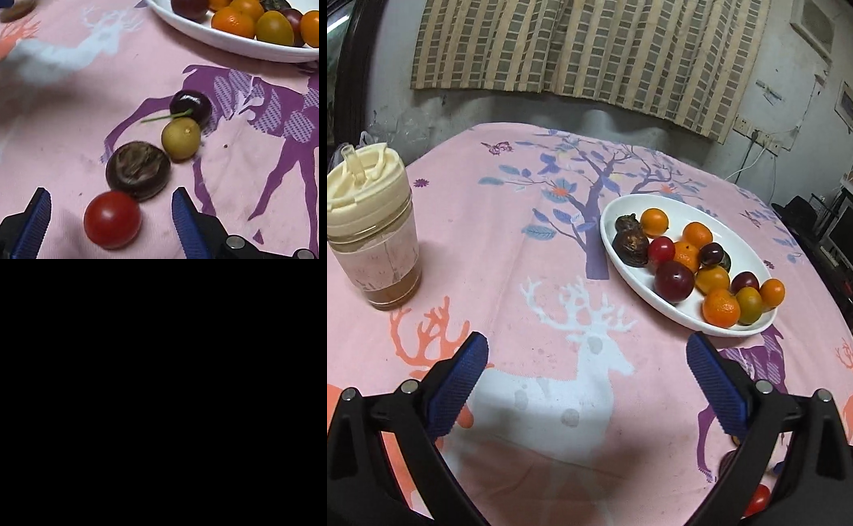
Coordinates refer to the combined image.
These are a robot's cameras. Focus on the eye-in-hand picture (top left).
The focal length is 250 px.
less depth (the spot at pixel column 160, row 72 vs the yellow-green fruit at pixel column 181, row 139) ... The yellow-green fruit at pixel column 181, row 139.
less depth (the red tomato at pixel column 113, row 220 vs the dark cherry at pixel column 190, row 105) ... The red tomato.
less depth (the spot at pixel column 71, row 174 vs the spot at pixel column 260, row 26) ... The spot at pixel column 71, row 174.
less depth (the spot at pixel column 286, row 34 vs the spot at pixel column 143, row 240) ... The spot at pixel column 143, row 240.
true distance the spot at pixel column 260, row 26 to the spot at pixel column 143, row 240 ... 20 cm.
